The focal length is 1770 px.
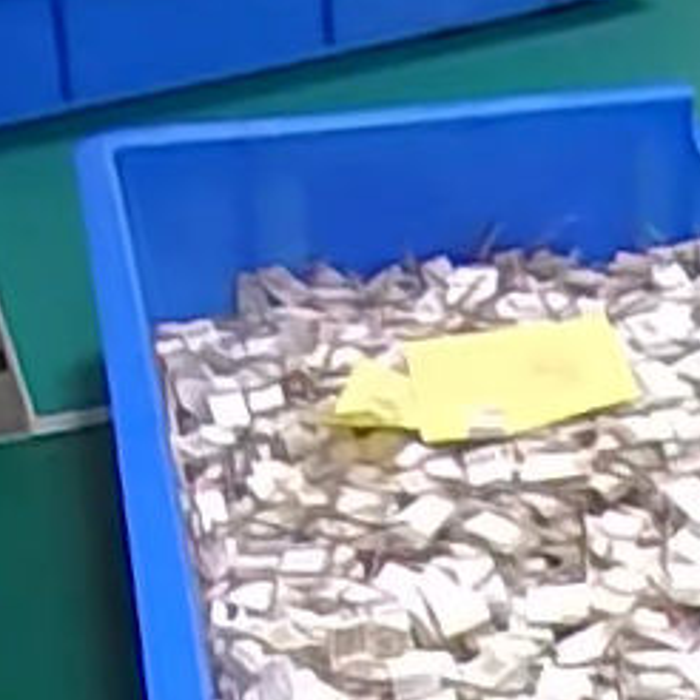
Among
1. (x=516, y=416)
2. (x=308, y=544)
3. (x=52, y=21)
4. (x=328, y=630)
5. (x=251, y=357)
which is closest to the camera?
(x=328, y=630)

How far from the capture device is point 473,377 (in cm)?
58.9

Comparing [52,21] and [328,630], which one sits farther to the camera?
[52,21]

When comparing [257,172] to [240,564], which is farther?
[257,172]

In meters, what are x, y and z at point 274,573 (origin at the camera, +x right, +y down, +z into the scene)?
(-0.021, 0.061, 0.483)

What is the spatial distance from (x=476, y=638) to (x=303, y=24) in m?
0.531

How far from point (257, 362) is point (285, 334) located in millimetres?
21

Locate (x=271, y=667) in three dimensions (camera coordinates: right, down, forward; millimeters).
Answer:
(-19, 77, 431)

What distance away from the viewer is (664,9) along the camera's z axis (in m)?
1.026

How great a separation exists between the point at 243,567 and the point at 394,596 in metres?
0.044

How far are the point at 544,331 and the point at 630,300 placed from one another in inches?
2.23

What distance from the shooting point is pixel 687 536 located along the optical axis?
1.629 feet

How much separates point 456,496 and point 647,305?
0.492 ft

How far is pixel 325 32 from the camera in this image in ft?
3.089

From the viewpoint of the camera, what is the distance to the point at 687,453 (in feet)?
1.730

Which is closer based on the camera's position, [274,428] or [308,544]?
[308,544]

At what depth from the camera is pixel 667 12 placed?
102.9 cm

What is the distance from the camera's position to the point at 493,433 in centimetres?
54.8

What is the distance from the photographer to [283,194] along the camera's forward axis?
2.138 ft

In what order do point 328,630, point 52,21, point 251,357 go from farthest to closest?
point 52,21
point 251,357
point 328,630

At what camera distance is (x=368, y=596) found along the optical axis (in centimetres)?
48.0

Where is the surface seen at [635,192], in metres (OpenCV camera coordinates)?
(0.110, -0.061, 0.683)

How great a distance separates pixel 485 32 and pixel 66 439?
44.2 centimetres
